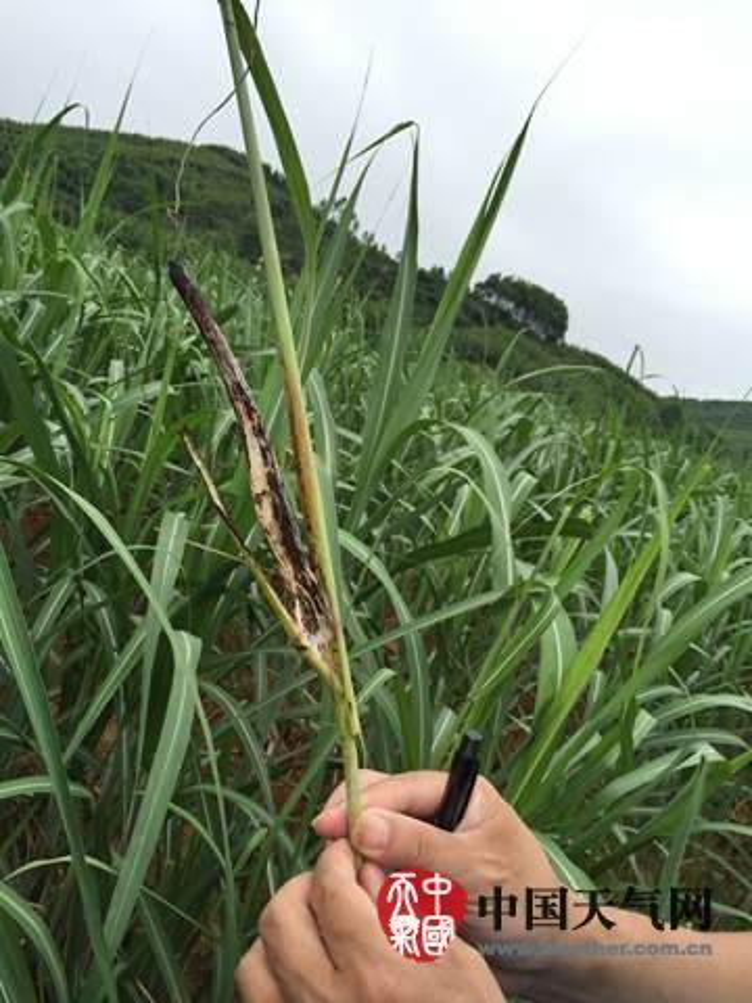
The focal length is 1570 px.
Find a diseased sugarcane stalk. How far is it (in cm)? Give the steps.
Pixel: (283, 538)
Opposite edges: (174, 262), (354, 822)
Size in pixels = √((354 - 174)² + (822 - 262)²) = 588 px
Physical size ≈ 27.0 cm
Distance from the camera = focal length · physical size / size in pixels = 1570 · 27.0 / 588 = 72.1 cm
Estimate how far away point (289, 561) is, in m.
0.719
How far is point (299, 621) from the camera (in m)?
0.719
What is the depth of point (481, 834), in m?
0.874
